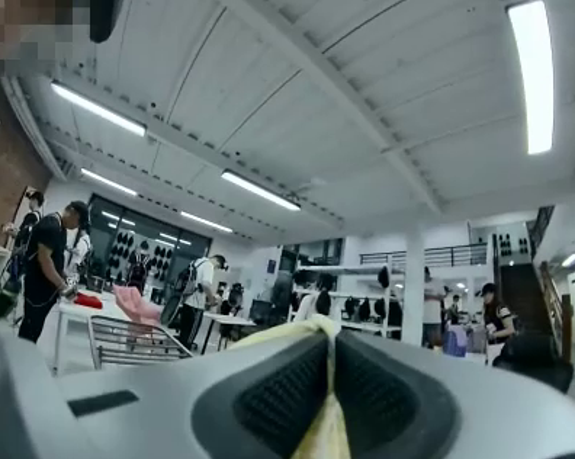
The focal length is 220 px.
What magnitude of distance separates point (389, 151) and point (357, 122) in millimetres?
435

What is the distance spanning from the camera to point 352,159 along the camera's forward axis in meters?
2.435

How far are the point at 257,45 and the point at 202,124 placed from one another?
128.1 cm

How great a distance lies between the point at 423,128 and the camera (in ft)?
5.480

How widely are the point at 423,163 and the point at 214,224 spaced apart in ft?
14.621

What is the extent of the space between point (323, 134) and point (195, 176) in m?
2.562

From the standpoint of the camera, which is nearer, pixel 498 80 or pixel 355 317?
pixel 498 80

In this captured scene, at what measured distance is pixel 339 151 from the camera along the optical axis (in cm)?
236.2

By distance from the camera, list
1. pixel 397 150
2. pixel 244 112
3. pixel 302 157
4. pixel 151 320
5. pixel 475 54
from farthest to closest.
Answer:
pixel 151 320, pixel 302 157, pixel 244 112, pixel 397 150, pixel 475 54

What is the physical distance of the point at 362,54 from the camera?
123.3 cm

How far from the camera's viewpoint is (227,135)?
2548mm

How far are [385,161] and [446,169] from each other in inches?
30.08

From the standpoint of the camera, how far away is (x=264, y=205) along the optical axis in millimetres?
4382

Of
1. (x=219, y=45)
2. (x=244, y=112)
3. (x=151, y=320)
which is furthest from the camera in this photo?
(x=151, y=320)

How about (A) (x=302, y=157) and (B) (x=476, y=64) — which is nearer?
(B) (x=476, y=64)

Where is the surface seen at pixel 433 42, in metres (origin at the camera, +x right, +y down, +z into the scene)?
(0.896, -1.261, 0.952)

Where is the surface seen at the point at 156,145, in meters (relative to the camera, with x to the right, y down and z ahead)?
(-2.007, -1.209, 3.049)

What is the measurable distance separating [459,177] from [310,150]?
75.50 inches

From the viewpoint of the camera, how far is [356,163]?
96.78 inches

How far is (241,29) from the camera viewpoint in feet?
4.192

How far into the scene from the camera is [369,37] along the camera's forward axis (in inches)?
43.08

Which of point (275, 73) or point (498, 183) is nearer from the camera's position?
point (275, 73)

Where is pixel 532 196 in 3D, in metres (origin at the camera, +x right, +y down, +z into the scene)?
(3.069, -0.412, 1.682)
